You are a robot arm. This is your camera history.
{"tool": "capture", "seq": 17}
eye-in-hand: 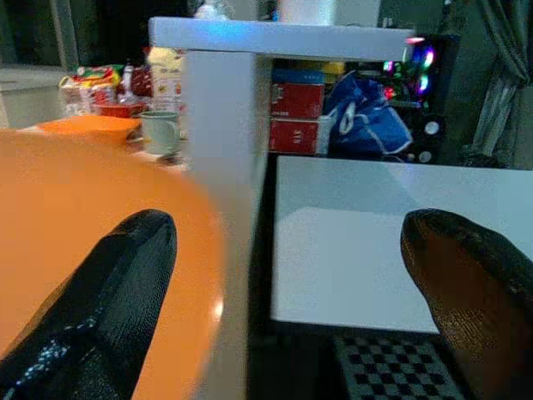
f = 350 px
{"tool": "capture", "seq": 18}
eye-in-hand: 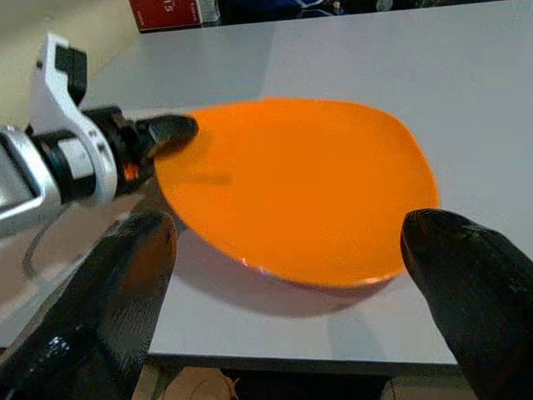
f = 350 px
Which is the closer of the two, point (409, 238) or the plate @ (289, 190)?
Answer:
Point (409, 238).
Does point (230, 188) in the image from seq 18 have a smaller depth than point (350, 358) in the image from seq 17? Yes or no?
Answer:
Yes.
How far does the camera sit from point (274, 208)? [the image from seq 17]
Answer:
700mm.
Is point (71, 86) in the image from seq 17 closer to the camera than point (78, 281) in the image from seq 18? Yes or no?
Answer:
No.
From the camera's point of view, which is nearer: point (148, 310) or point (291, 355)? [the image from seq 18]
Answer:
Point (148, 310).
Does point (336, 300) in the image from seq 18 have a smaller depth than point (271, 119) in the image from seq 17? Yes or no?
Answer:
Yes.
